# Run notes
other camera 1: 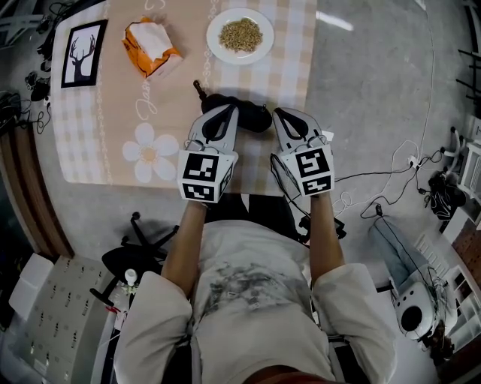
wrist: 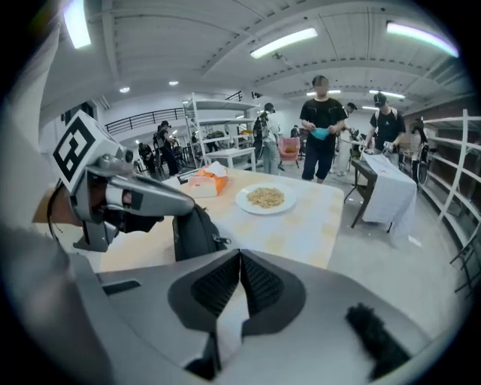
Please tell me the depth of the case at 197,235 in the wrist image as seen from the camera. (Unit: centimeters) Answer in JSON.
{"estimate_cm": 12.6}
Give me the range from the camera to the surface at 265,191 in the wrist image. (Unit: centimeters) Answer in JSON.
{"estimate_cm": 29.9}
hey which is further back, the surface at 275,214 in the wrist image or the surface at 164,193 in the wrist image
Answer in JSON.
{"estimate": "surface at 275,214 in the wrist image"}
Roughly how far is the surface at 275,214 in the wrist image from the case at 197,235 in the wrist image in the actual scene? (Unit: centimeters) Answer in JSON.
{"estimate_cm": 16.4}
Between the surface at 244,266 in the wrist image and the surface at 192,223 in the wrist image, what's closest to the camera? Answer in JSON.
{"estimate": "surface at 244,266 in the wrist image"}
